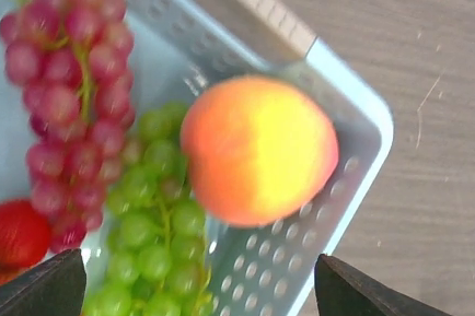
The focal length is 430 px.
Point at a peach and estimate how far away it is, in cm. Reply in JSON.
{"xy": [259, 151], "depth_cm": 19.5}
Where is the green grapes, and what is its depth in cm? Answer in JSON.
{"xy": [146, 254], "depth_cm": 22.4}
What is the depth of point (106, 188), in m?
0.222
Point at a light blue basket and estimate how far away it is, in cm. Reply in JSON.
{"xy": [358, 177], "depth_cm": 21.4}
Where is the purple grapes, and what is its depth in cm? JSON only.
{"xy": [74, 80], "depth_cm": 20.2}
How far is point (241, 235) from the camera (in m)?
0.268
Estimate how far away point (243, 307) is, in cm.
23.3
